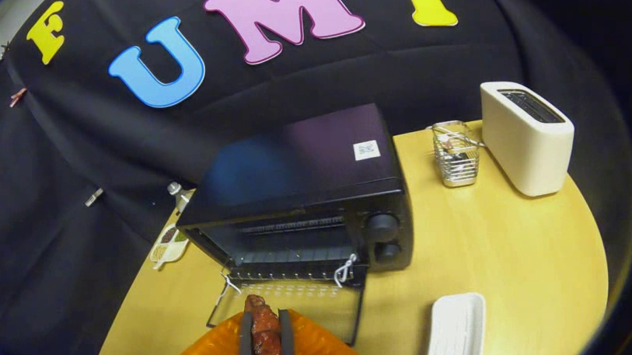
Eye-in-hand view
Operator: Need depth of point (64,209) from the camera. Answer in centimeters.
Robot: It's about 66.9 cm away.
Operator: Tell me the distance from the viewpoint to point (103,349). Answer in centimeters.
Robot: It's about 35.4 cm away.
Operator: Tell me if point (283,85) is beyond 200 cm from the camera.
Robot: No.
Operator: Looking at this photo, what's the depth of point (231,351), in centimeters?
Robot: I'd say 7.5 cm.
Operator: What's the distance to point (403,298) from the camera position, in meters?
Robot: Estimated at 0.306 m.
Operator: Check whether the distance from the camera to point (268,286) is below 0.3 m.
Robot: No.
